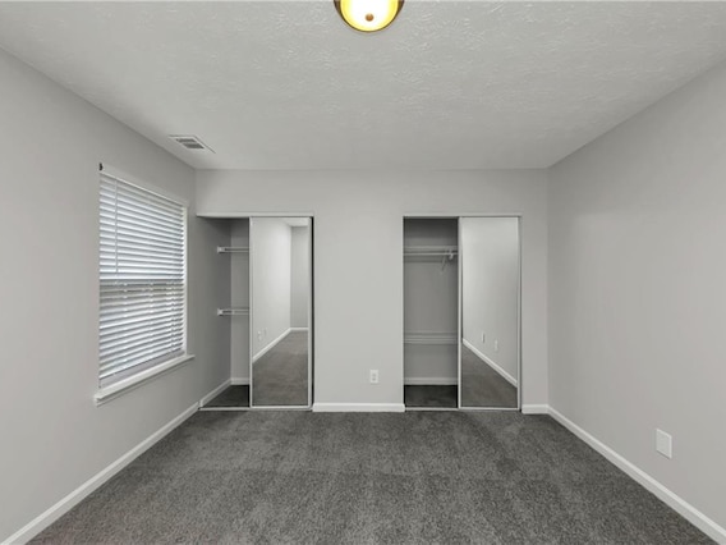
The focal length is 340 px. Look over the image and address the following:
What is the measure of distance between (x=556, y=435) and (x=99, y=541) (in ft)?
10.4

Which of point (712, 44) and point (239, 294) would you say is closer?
point (712, 44)

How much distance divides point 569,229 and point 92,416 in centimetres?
385

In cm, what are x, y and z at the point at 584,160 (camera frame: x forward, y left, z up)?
(280, -184, 93)

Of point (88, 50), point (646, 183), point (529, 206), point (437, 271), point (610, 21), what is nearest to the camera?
point (610, 21)

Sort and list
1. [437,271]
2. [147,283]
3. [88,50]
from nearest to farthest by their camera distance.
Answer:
1. [88,50]
2. [147,283]
3. [437,271]

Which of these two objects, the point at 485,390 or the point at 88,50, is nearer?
the point at 88,50

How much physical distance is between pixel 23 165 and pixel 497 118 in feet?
8.93

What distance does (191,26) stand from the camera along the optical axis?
1.48m

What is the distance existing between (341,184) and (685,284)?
108 inches

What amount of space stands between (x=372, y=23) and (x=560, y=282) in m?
2.76

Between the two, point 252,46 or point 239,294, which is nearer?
point 252,46

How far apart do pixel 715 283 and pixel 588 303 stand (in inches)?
41.4

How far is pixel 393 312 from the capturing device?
3.45 metres

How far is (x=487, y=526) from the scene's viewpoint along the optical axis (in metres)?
1.85

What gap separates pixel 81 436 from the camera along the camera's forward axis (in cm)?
211

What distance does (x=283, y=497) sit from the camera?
6.95ft

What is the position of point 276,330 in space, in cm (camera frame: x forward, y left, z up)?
(356, 88, -60)

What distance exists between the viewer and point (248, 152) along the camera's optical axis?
2997mm

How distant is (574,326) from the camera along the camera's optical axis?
9.66ft

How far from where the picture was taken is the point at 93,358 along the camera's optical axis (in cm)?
220

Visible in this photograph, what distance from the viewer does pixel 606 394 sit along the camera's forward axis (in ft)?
8.31

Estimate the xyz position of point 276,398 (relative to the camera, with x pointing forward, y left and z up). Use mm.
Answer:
(3520, 873, -1281)
